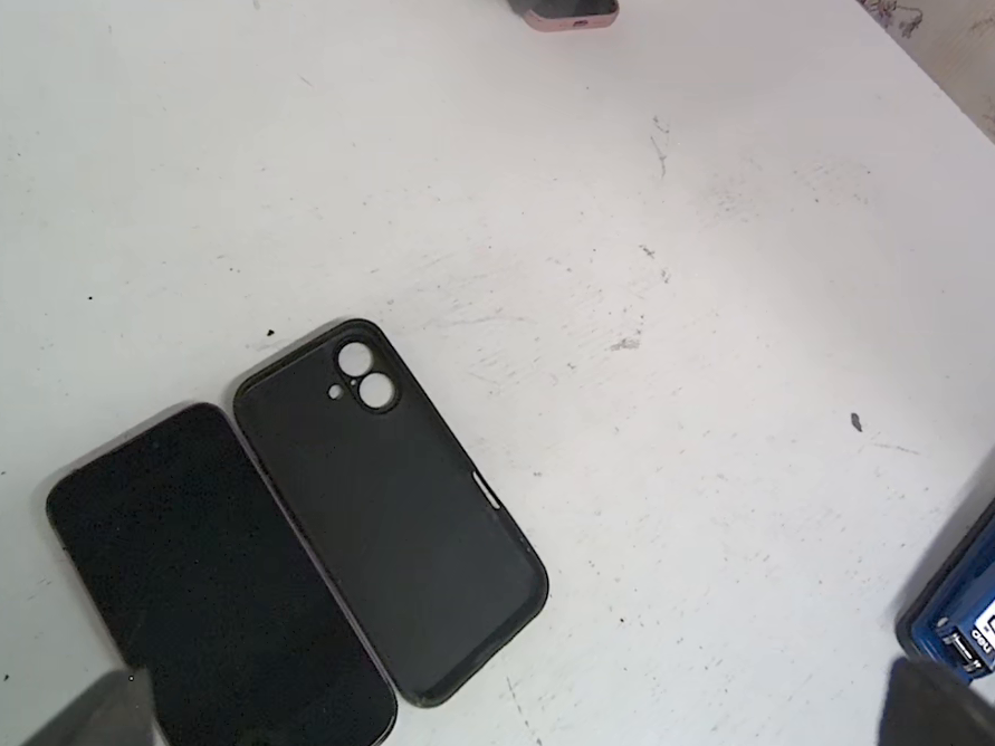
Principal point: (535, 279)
**Camera-frame coordinates of the bare black phone (x forward, y left, z up), in mm?**
(286, 116, -124)

